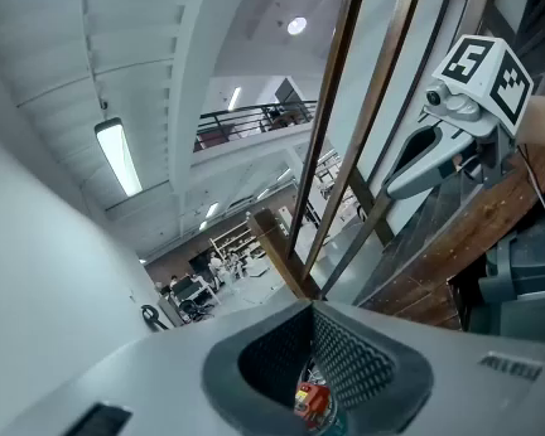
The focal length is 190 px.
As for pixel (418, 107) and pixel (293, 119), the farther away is pixel (293, 119).
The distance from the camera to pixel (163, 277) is 18.8 ft.
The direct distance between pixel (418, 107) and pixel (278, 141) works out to 10.5 ft.
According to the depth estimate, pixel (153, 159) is 7.4 ft from the camera.
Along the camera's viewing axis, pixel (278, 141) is 13.6 ft out.
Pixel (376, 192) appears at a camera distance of 6.9 ft.
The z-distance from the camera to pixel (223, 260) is 21.1 ft.
